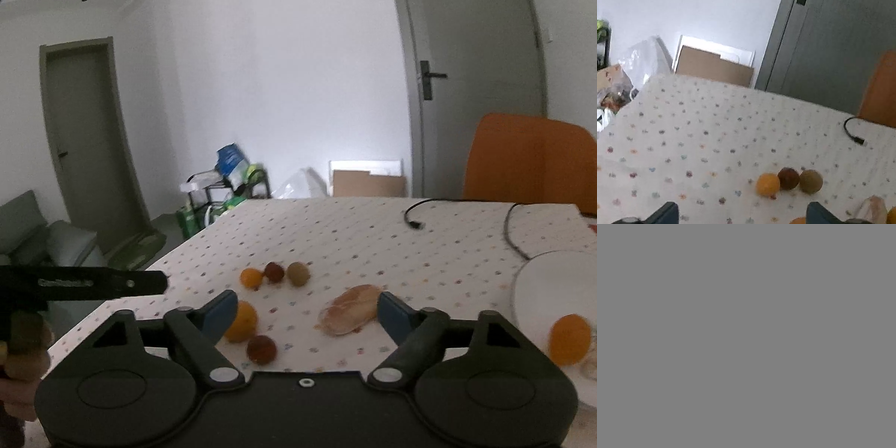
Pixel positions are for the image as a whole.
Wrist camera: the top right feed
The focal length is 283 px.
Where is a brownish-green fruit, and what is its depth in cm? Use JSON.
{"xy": [810, 181], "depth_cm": 30.9}
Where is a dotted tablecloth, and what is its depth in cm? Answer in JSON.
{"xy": [679, 153], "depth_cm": 31.4}
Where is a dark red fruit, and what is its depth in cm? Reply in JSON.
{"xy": [788, 178], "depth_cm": 30.2}
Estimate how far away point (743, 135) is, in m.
0.385
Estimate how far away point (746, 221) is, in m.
0.256
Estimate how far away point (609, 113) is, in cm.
128.7
